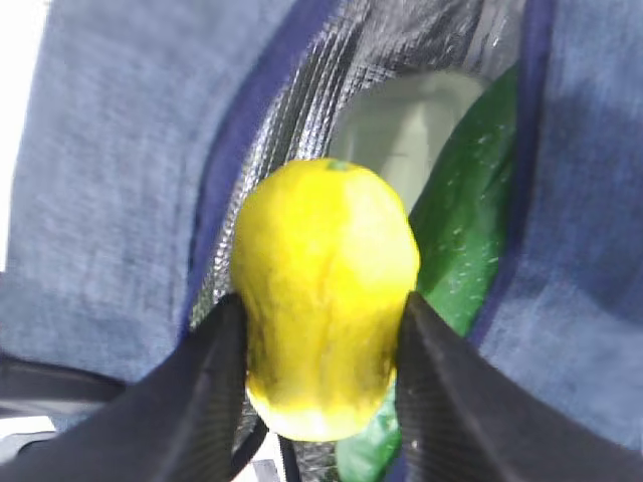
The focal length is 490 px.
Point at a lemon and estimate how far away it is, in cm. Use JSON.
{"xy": [325, 266], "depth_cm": 10.3}
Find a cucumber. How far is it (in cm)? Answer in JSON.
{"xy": [458, 215], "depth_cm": 15.2}
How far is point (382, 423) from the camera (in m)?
0.17
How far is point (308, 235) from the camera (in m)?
0.10
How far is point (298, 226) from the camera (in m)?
0.10
